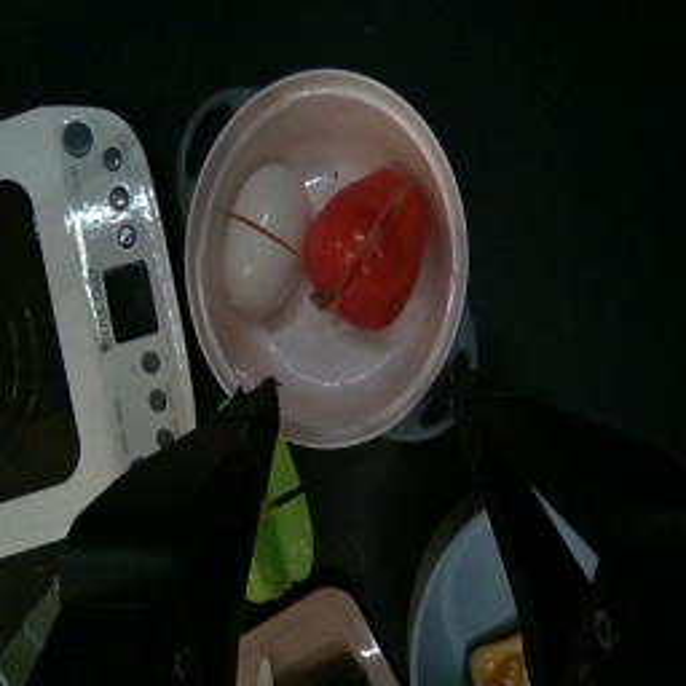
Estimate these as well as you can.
How much distance separates the camera from point 100,301 (centimeters)? Format: JSON
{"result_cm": 20.8}
Where in the image can you see a red apple? Format: JSON
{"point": [363, 247]}
